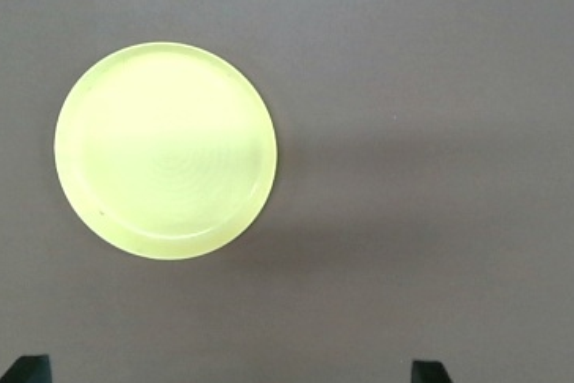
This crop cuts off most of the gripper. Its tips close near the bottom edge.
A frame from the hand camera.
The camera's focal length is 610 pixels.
Prompt: Identify whether the end effector should move up or down in the wrist image to point at the yellow plate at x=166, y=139.
A: down
B: up
Response: B

Prompt: how much left or right till im lined up with the yellow plate
A: 8.0 centimeters left
B: 8.0 centimeters right
Response: A

Prompt: Robot, how far forward along the gripper's pointing direction is the yellow plate from your fingertips?
A: 65.1 centimeters
B: 36.5 centimeters
Response: B

